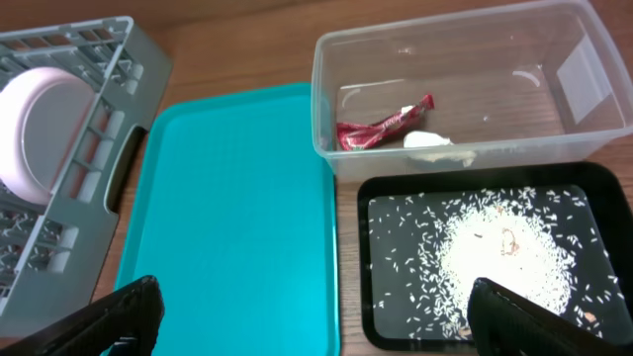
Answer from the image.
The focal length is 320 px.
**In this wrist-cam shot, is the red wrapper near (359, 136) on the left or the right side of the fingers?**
right

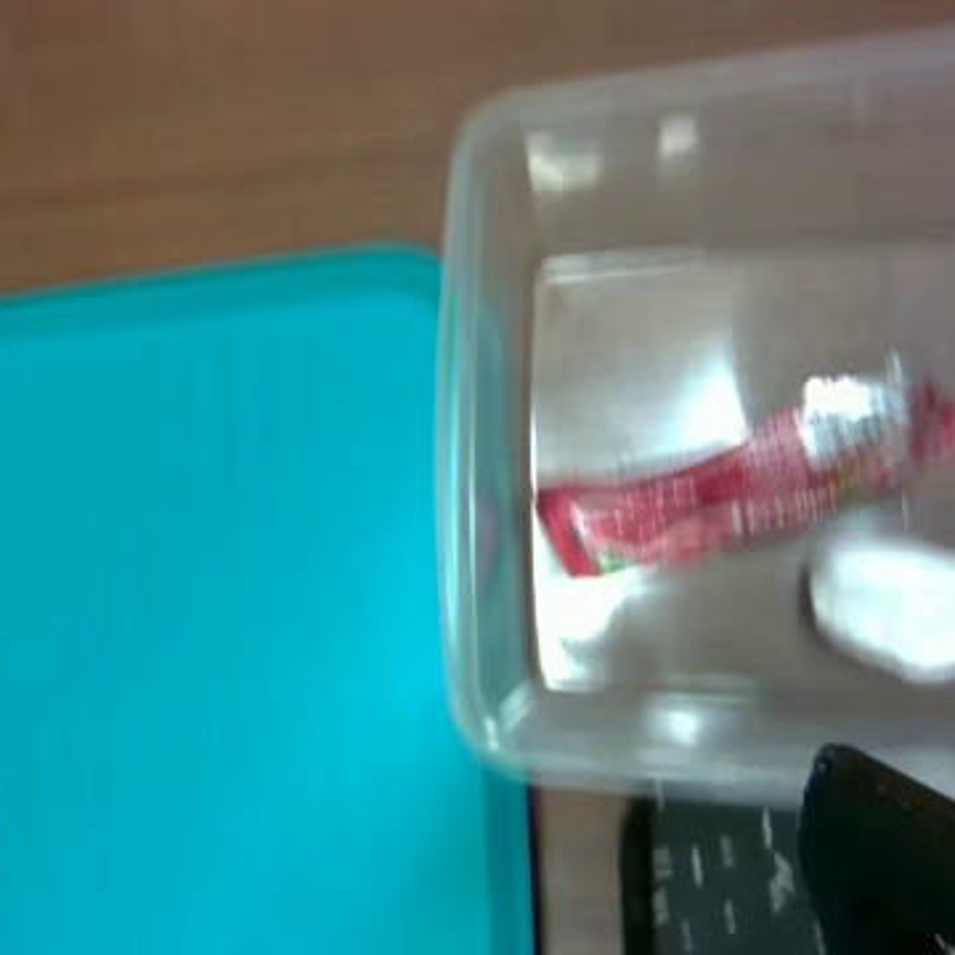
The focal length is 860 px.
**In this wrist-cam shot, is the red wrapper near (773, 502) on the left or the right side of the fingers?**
right

